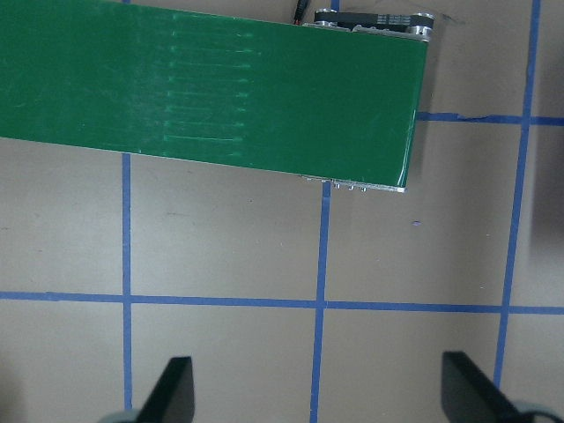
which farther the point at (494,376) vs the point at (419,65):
The point at (494,376).
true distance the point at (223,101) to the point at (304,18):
0.153 m.
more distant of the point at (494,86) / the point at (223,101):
The point at (494,86).
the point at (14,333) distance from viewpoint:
0.523 m.
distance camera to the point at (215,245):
0.512 m.
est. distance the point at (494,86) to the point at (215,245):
0.393 m.
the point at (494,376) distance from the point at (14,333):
0.632 m.
